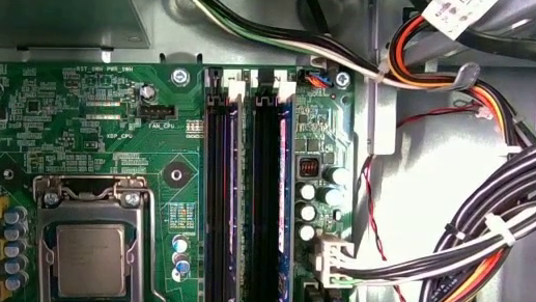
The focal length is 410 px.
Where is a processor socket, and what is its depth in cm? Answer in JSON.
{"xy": [89, 263], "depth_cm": 18.1}
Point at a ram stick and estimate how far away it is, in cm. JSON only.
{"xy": [234, 214], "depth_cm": 17.9}
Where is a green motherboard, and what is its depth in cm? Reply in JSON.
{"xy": [36, 109], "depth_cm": 18.2}
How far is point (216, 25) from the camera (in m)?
0.190
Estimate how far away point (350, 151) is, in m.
0.187
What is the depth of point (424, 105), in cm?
19.9
